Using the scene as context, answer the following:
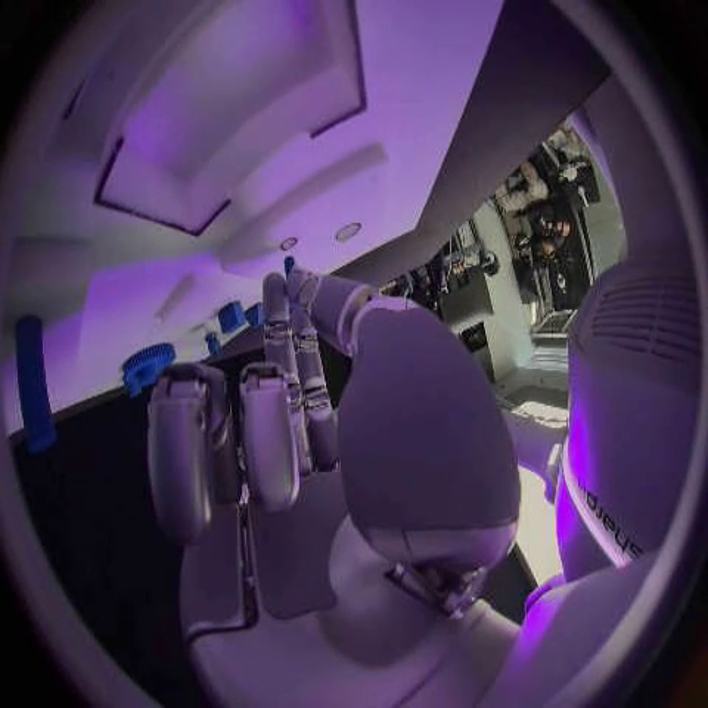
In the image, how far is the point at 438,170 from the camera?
119mm

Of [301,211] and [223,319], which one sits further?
[223,319]

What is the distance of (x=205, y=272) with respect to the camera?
100mm

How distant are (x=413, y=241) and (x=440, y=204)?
0.109 m

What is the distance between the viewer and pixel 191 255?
8.0cm

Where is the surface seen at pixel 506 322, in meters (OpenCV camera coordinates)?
(2.432, -0.391, 2.504)

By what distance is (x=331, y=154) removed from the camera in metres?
0.071

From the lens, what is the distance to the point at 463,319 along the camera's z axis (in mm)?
1411

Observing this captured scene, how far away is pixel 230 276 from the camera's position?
0.120 metres

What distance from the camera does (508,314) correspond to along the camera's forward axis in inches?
97.30

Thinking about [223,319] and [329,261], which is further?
[329,261]

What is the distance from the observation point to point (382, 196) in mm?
125

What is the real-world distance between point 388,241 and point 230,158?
0.217 m

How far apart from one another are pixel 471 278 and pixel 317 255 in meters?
1.615

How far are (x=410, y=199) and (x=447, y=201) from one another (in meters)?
0.077

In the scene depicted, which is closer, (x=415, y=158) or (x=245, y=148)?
(x=245, y=148)

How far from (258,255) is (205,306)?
0.209 feet

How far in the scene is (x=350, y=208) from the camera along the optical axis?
12.1cm

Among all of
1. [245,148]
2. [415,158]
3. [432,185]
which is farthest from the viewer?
[432,185]

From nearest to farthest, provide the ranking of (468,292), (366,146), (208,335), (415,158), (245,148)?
(245,148)
(366,146)
(415,158)
(208,335)
(468,292)

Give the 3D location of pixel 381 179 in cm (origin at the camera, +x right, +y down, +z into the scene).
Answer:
(2.0, -8.7, 10.5)

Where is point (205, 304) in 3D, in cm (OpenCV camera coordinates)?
(-11.4, -3.1, 13.3)

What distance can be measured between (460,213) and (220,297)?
320 millimetres
